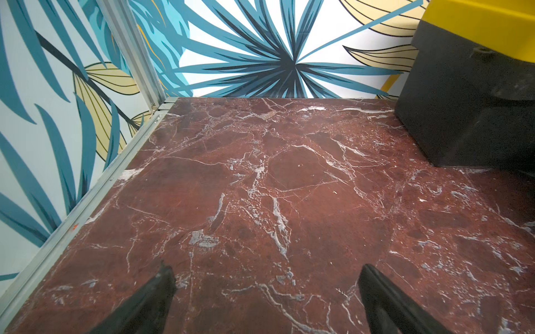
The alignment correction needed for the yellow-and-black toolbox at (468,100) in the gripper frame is 21.9 centimetres right and 5.6 centimetres up.
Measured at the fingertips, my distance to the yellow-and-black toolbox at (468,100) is 27.1 centimetres.
